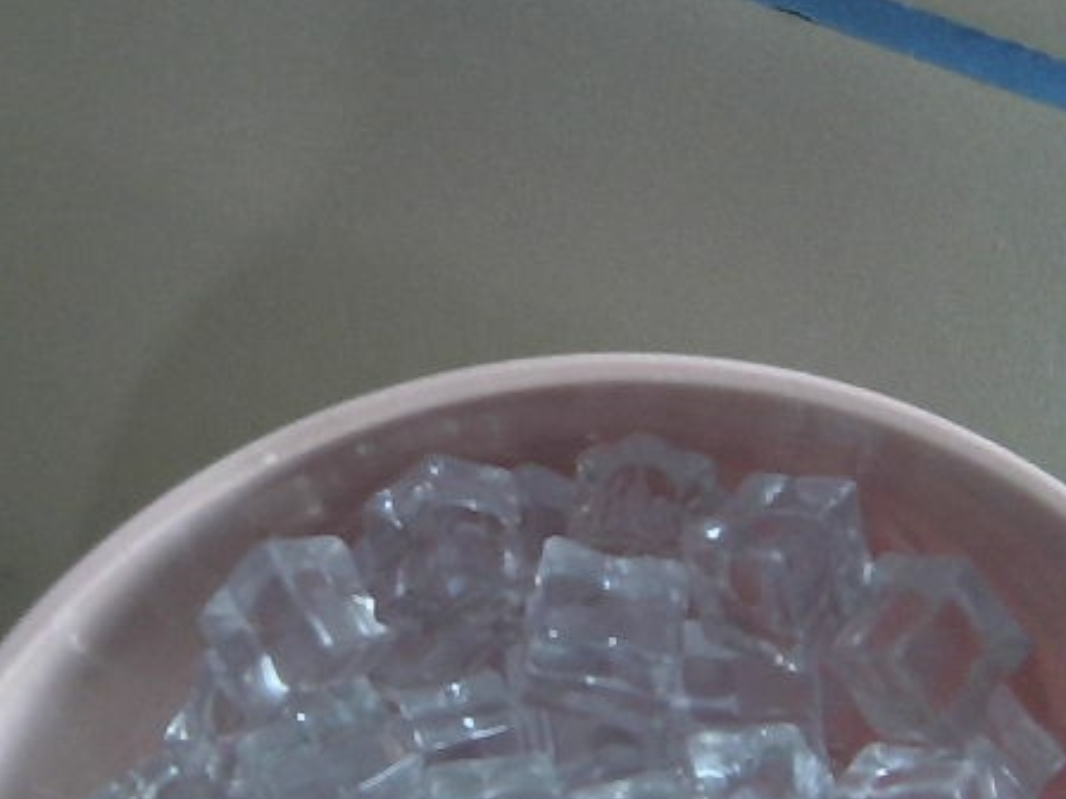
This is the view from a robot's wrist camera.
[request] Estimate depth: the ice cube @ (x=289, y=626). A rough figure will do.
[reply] 18 cm
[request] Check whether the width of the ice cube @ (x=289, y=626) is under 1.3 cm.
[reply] no
